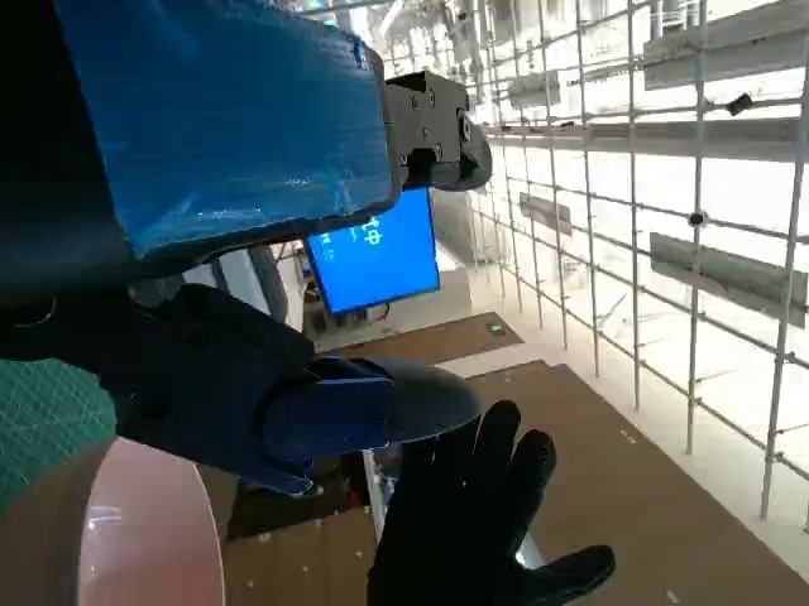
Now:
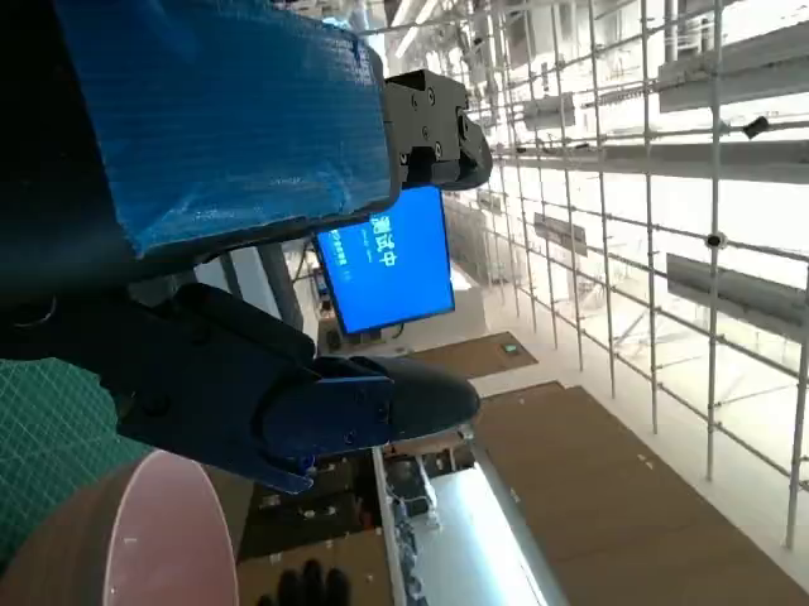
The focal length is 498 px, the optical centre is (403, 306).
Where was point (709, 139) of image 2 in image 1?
[693, 117]
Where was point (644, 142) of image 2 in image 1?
[628, 120]
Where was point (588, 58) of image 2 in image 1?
[573, 35]
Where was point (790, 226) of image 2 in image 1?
[771, 204]
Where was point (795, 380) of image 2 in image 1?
[773, 356]
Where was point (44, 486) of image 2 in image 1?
[18, 465]
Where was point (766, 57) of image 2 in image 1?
[750, 33]
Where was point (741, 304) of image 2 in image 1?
[722, 282]
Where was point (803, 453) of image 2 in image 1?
[778, 426]
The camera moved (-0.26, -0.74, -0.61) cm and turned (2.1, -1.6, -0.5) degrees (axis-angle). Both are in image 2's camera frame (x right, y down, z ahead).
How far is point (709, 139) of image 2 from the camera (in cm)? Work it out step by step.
Match in image 1: (693, 117)
Lens distortion: small
With the camera's turn undone = (693, 117) rotated by (-2.1, 1.6, 0.5) degrees = (710, 137)
Shift in y = 137 - 139 = -2 px, too small to triangulate
Estimated depth ~ 264.5 cm
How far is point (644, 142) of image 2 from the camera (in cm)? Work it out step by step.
Match in image 1: (628, 120)
Lens distortion: small
With the camera's turn undone = (628, 120) rotated by (-2.1, 1.6, 0.5) degrees = (643, 140)
Shift in y = 140 - 142 = -2 px, too small to triangulate
Estimated depth ~ 310.5 cm
